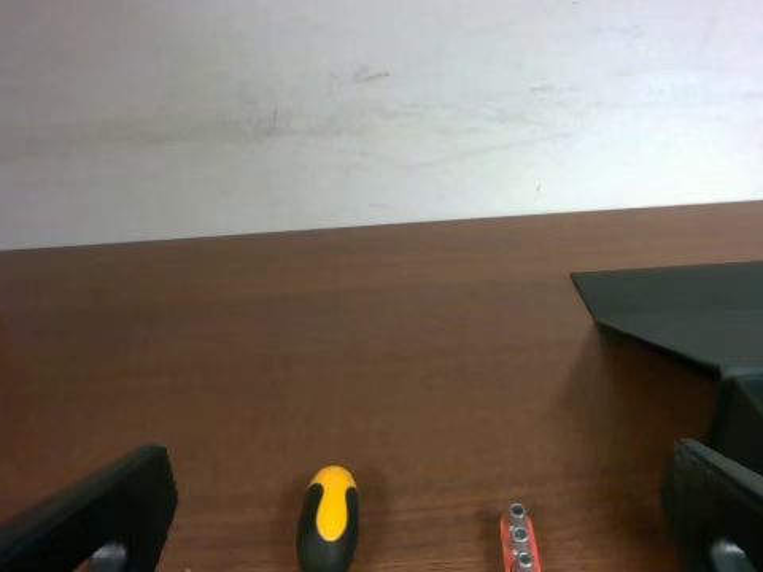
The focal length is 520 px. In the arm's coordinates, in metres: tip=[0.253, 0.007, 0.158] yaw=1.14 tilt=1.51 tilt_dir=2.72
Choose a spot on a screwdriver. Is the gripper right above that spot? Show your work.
Screwdriver: pixel (329, 517)
Spot straight below the gripper: below the picture
Offset right in the picture ≈ -0.051 m
Offset up in the picture ≈ 0.092 m
Picture right, in the arm's axes = (cos(yaw), sin(yaw)) = (cos(1.14), sin(1.14)) = (0.418, 0.909)
Picture up, in the arm's axes = (-sin(yaw), cos(yaw)) = (-0.909, 0.418)
Move = offset right × picture right + offset up × picture up = -0.051 × (0.418, 0.909) + 0.092 × (-0.909, 0.418) = (-0.105, -0.008) m
Goal = tip + move = (0.253, 0.007) + (-0.105, -0.008) = (0.148, -0.001) m
Distance to move = √((-0.105)² + (-0.008)²) = 0.105 m
Lined up (within 0.02 m)? 0.105 ≥ 0.02, so no
